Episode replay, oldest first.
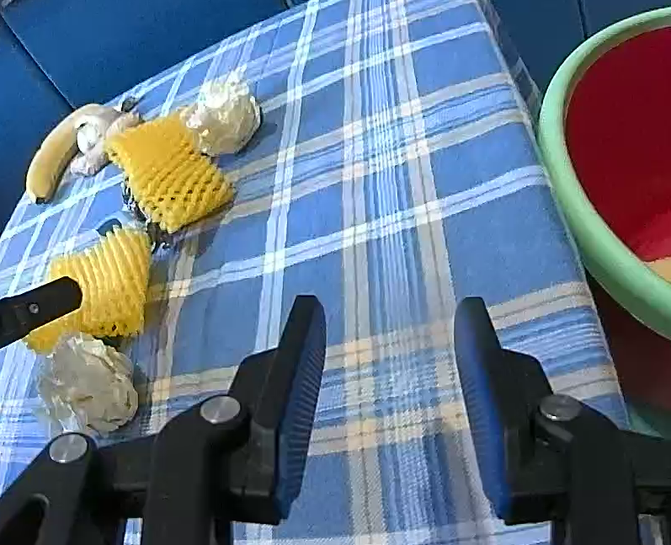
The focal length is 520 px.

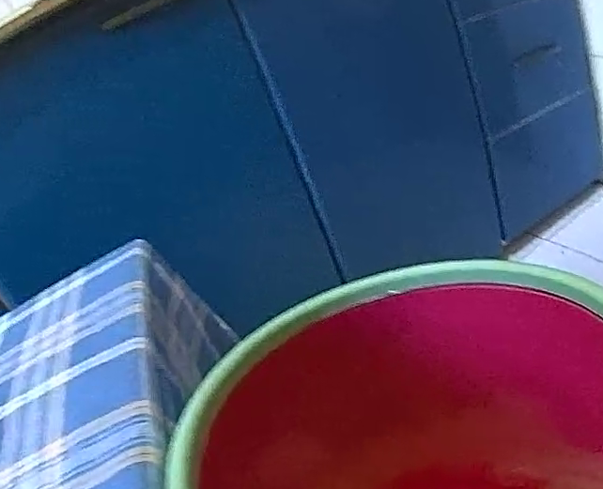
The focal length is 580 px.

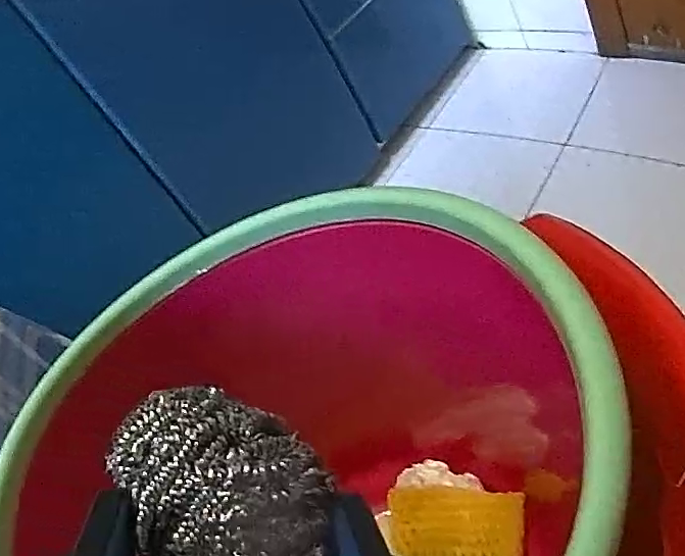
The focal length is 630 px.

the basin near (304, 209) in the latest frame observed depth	28.0 cm
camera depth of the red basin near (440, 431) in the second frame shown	38.8 cm
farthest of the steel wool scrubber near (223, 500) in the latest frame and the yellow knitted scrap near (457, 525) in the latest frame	The yellow knitted scrap
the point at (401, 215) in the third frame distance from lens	25.7 cm
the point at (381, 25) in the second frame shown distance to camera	88.2 cm
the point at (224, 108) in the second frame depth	79.3 cm
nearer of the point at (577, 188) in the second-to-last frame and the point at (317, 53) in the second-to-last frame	The point at (317, 53) in the second-to-last frame
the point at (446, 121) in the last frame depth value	120.0 cm
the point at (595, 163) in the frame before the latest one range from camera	125.9 cm
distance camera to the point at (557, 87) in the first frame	25.6 cm
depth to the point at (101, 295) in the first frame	28.0 cm
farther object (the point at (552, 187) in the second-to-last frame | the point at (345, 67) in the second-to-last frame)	The point at (552, 187) in the second-to-last frame
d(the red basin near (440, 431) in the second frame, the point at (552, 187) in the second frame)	96.8 cm
